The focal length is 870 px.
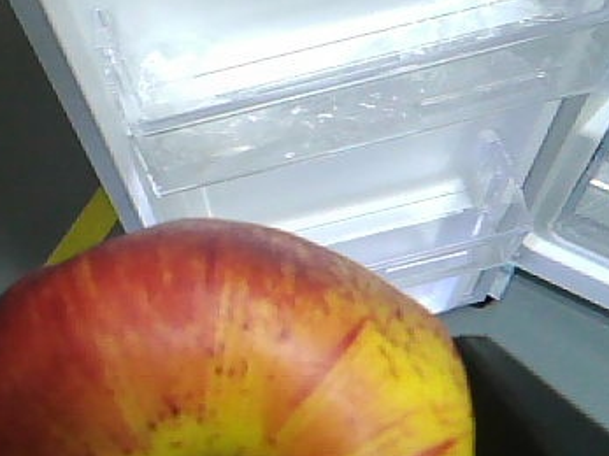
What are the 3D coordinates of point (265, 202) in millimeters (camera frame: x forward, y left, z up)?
(712, 31, 21)

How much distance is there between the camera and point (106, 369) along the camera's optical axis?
0.291ft

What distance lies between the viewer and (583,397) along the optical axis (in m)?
1.142

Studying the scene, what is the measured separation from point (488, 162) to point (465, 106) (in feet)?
0.669

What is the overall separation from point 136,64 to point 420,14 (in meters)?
0.182

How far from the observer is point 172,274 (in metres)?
0.096

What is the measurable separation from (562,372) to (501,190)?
0.512 meters

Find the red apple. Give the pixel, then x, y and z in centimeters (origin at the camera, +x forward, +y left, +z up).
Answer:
[207,418], at (9.0, 1.0, -2.0)

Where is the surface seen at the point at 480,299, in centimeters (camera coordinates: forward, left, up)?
(106.3, -20.7, -8.4)

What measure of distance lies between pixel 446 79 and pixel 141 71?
17.7 centimetres

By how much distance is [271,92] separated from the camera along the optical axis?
0.488 m

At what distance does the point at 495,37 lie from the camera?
0.487 m

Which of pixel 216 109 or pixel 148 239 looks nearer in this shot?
pixel 148 239

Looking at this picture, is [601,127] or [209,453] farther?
[601,127]

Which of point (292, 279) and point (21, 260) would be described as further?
point (21, 260)

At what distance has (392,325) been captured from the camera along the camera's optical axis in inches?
3.92

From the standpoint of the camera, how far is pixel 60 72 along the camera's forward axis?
0.464 m

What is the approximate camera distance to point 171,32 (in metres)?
0.483
